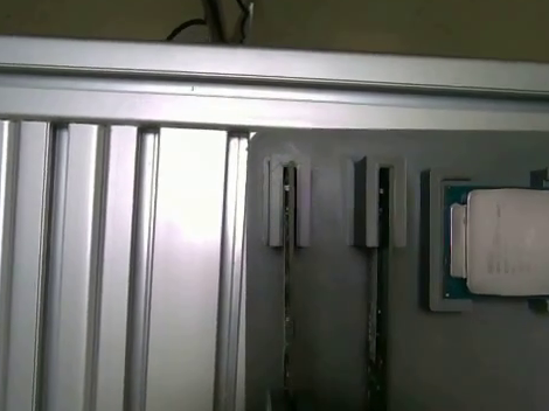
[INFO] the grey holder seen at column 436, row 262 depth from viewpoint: 18.6 cm
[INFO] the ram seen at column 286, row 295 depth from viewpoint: 19.1 cm
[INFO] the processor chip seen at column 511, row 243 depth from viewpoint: 18.3 cm
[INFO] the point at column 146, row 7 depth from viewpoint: 106.5 cm
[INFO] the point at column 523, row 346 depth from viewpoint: 19.4 cm
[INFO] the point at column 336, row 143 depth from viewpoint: 19.9 cm
